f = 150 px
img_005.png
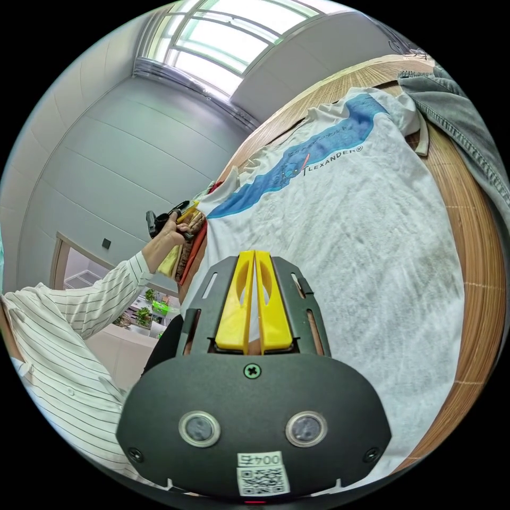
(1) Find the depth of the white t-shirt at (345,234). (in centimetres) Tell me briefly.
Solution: Roughly 14.8 cm.
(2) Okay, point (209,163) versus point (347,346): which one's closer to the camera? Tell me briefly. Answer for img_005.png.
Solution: Point (347,346) is closest.
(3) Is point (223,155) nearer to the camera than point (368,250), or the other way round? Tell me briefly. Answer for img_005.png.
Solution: I'd say point (368,250).
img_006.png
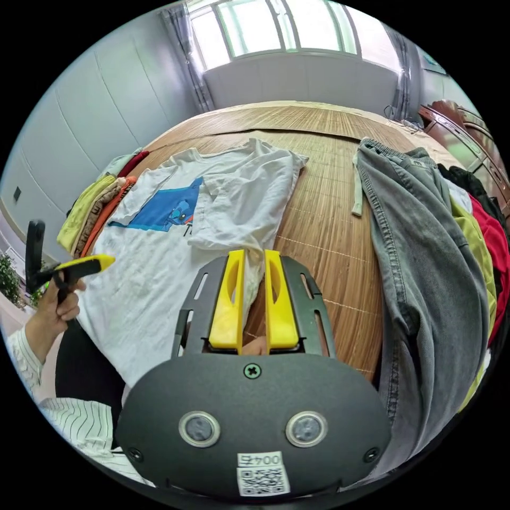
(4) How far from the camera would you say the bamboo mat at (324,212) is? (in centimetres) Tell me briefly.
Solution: Close to 23.3 cm.
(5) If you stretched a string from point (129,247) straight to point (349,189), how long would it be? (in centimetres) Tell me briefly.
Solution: That's roughly 49.8 cm.
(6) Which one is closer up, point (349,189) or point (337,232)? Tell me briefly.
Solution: Point (337,232) is closer to the camera.
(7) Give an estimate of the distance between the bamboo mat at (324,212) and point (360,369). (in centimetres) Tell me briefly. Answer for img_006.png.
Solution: Around 24.0 cm, point to point.
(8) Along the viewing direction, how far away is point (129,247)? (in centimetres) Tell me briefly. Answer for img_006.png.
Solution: About 26.7 cm from the camera.
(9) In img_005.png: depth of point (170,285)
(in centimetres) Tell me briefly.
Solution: 192.0 cm from the camera.
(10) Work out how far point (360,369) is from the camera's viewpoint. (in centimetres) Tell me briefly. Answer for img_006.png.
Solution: Somewhere near 12.0 cm.
